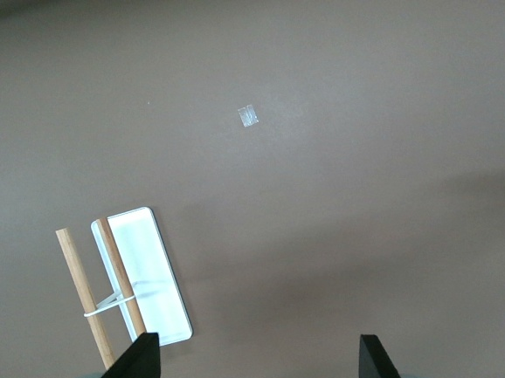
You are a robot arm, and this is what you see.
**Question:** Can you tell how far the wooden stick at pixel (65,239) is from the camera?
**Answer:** 0.388 meters

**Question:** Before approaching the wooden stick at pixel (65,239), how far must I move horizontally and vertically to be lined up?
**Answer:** left: 0.241 meters, then up: 0.012 meters

